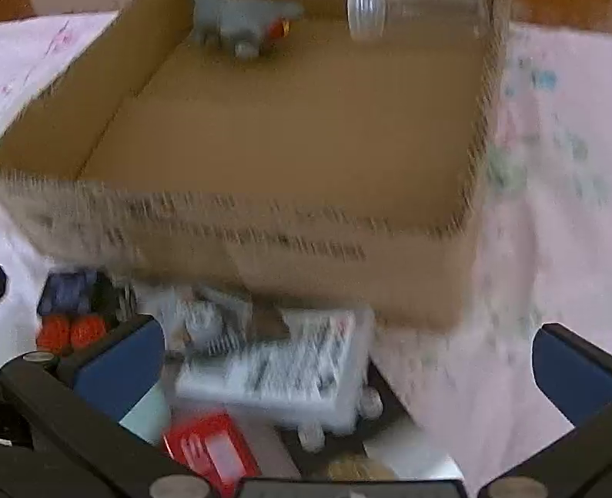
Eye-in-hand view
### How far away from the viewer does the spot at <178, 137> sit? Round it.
Roughly 14 inches from the viewpoint.

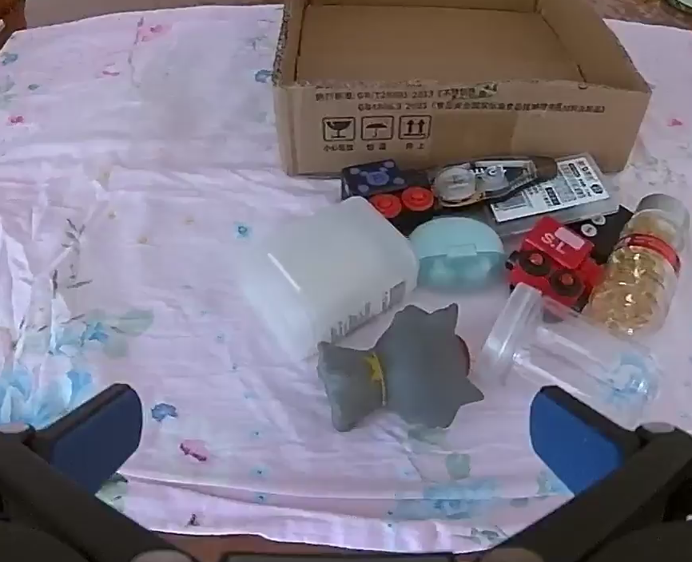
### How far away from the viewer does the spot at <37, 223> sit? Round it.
Roughly 14 inches from the viewpoint.

